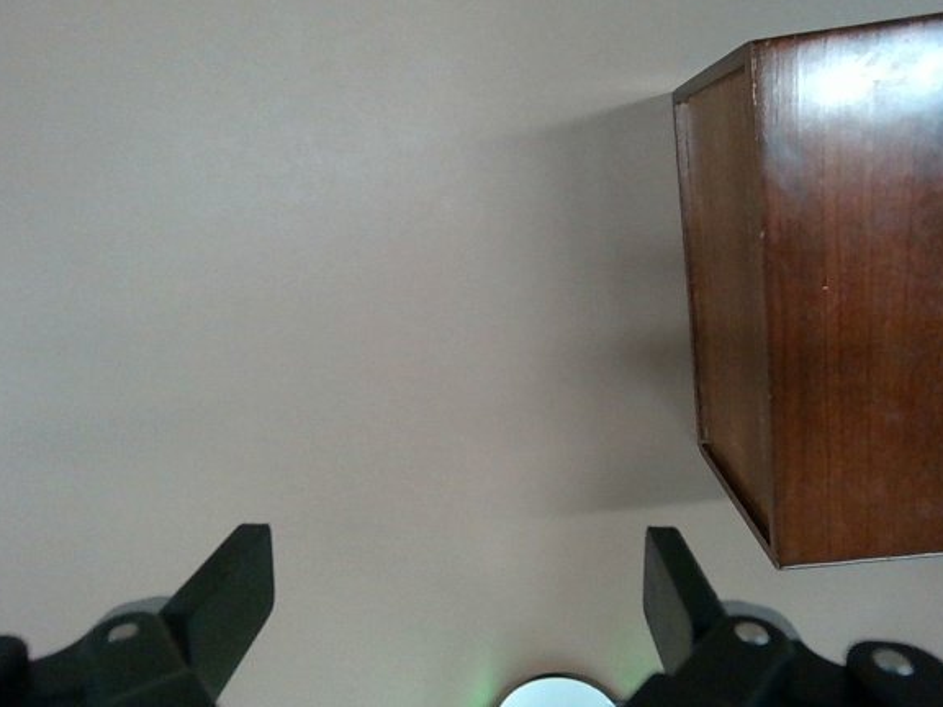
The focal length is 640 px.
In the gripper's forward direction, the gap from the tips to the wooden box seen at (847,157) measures 0.22 m.
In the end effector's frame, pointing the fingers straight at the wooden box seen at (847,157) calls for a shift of 0.22 m right and 0.14 m up.
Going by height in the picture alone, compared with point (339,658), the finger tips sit higher.
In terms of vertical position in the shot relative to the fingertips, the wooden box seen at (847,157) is further up.
